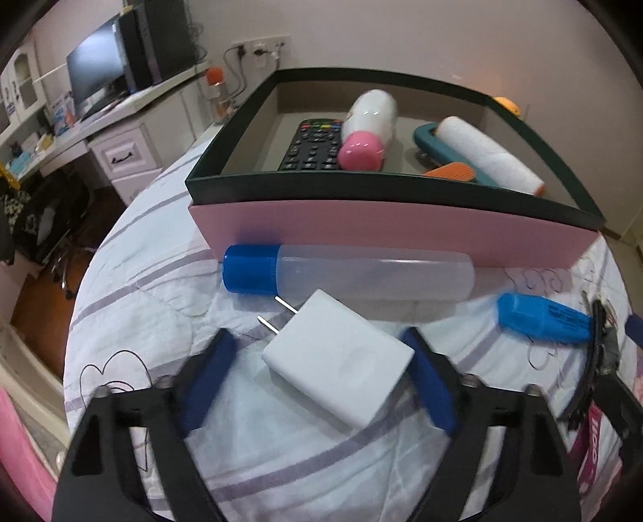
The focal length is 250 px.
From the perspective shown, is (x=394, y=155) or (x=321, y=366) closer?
(x=321, y=366)

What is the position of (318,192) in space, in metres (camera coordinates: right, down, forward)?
(0.001, -0.030, 0.099)

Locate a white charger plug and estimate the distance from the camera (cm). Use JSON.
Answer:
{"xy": [338, 363], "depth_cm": 8.6}

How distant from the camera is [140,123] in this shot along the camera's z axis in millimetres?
509

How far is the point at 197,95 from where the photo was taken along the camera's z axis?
74.8 cm

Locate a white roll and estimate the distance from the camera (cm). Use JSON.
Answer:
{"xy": [488, 155], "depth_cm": 14.1}

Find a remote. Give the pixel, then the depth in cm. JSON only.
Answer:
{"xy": [314, 149], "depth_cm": 17.0}

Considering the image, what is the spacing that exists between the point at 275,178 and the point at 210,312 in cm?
7.4

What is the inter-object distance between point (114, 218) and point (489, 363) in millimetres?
1853

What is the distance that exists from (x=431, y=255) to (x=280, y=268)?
7.5cm

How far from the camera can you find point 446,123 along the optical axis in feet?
0.536

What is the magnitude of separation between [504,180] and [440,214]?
9.6cm

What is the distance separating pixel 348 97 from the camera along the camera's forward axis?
243 mm

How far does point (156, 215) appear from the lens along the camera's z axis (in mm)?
162

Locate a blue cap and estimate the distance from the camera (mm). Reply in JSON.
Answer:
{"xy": [251, 270], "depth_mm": 110}

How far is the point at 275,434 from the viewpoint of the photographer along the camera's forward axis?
0.280ft

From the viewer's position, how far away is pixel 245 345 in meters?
0.109

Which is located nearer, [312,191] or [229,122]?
[312,191]

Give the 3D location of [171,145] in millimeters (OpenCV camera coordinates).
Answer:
(-499, -415, 684)

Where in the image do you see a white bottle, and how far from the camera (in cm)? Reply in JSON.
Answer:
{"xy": [368, 131], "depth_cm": 14.5}

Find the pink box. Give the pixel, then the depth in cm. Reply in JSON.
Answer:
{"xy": [386, 235], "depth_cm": 11.5}

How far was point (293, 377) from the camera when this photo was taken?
3.34 inches

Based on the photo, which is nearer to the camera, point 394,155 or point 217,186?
point 217,186
